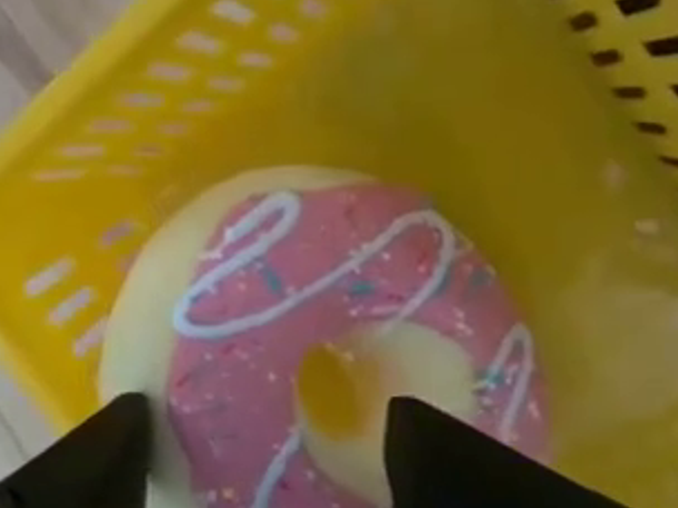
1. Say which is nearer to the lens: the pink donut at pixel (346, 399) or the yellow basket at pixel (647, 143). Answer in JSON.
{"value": "pink donut"}
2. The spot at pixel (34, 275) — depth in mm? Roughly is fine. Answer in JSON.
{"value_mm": 120}
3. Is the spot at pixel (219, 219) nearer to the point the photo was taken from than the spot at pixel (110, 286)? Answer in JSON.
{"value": true}
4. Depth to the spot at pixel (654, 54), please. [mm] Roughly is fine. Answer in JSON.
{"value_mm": 114}
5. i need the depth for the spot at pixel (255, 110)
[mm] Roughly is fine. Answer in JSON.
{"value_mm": 150}
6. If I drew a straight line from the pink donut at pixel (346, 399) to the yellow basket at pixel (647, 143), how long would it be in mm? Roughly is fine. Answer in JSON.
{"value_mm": 75}
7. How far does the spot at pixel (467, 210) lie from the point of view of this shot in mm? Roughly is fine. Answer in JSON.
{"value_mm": 154}
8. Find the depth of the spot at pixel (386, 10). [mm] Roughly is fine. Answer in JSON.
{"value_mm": 144}
